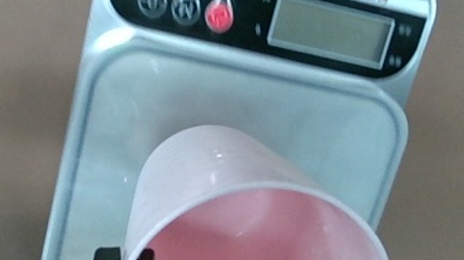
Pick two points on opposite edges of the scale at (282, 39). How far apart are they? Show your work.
Actual size ≈ 14.0 cm
Edge pixels: (75, 98), (398, 163)
Apparent size = √((398 - 75)² + (163 - 98)²) = 329 px
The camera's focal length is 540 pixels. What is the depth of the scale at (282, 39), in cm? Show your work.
Distance = focal length · actual size / apparent size = 540 · 14.0 / 329 = 23.0 cm
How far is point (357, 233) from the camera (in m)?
0.145
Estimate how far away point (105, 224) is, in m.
0.230
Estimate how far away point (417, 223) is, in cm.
27.8
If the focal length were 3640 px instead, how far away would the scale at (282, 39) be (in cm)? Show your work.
Distance = focal length · actual size / apparent size = 3640 · 14.0 / 329 = 154.9 cm
